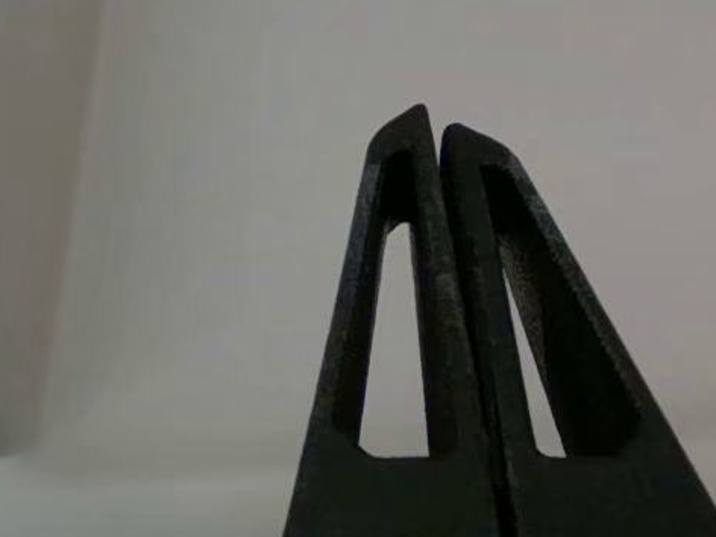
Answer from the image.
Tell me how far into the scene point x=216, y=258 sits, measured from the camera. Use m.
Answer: I'd say 0.238 m.
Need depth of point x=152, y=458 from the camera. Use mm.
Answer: Roughly 206 mm.
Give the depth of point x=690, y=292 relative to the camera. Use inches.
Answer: Somewhere near 8.9 in.
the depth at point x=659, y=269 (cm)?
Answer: The camera is 22.9 cm from point x=659, y=269.
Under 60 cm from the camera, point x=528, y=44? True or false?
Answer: True
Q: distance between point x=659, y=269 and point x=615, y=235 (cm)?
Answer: The distance is about 1.3 cm.
